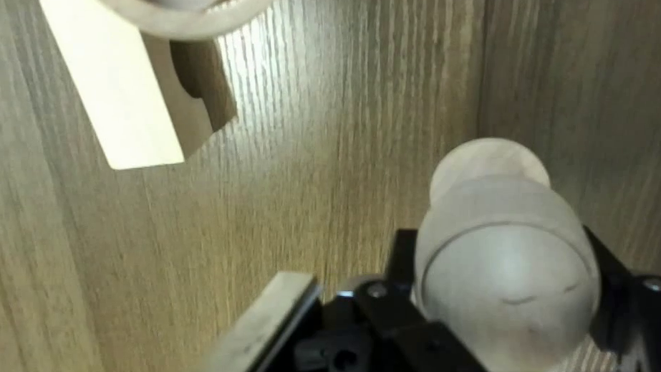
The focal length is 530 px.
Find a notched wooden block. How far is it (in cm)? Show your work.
Pixel: (149, 120)
Edges: (79, 93), (170, 54)
Size in pixels = √((170 − 79)² + (93 − 54)²) = 99 px
Actual size ≈ 3.3 cm
Distance from the camera = focal length × actual size / size in pixels = 530 × 3.3 / 99 = 17.7 cm
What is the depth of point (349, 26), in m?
0.190
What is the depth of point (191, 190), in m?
0.227
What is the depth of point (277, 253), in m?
0.240
